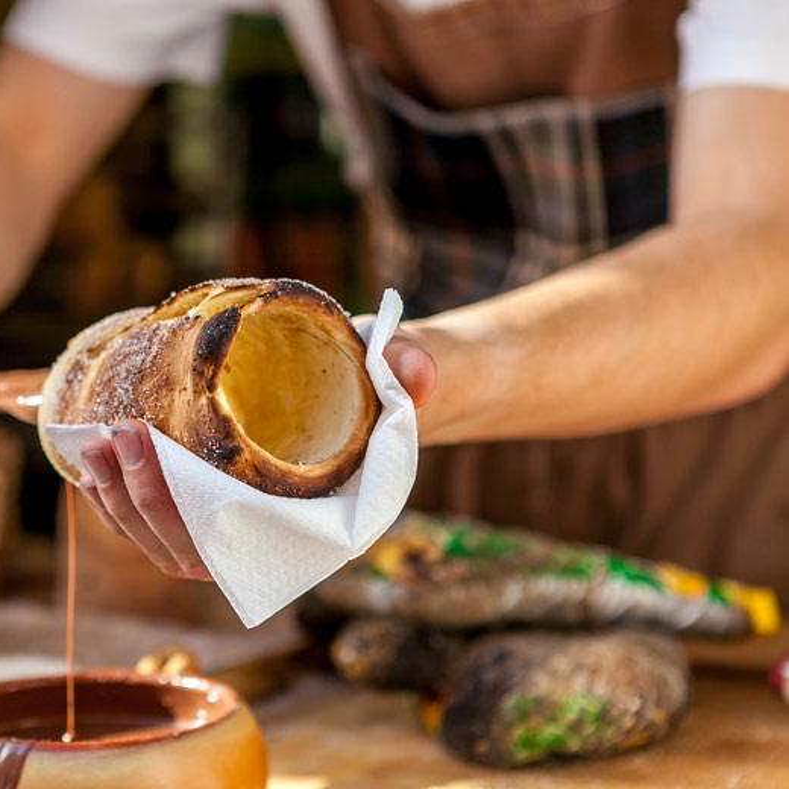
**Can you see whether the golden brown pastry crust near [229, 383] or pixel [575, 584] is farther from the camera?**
pixel [575, 584]

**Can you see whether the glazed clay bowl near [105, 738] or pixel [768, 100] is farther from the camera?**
pixel [768, 100]

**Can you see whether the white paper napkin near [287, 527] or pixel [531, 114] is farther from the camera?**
pixel [531, 114]

